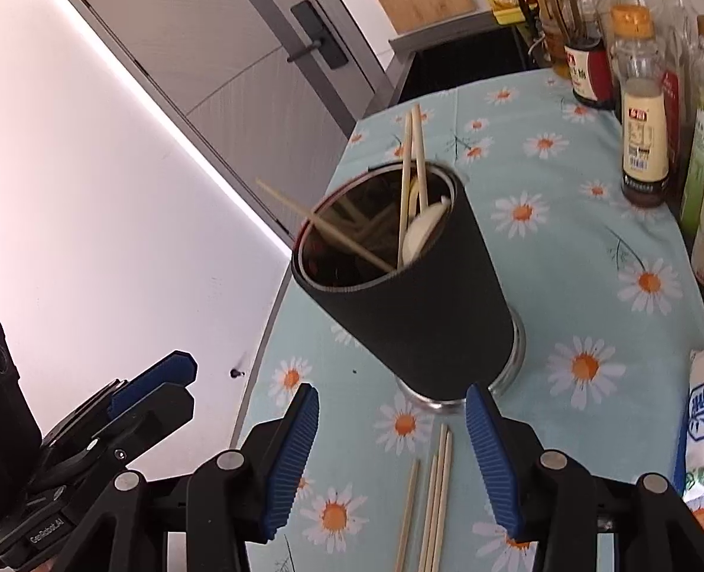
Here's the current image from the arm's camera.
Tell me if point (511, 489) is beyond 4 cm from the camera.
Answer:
Yes.
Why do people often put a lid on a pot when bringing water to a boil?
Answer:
The lid keeps the heat in, so the water boils sooner.
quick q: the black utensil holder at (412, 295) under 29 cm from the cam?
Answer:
Yes.
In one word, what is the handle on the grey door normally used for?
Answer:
Opening
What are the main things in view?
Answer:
Black container, chopsticks, bottles, flowered tablecloth, door, gripper
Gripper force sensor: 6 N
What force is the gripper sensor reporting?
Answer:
6 N
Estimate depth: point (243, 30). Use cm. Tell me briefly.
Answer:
Point (243, 30) lies at roughly 101.3 cm from the camera.
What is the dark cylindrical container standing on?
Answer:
It is standing on a table covered with a light blue daisy-print cloth.
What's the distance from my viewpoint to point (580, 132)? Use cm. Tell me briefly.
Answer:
Point (580, 132) has a depth from the camera of 37.6 cm.
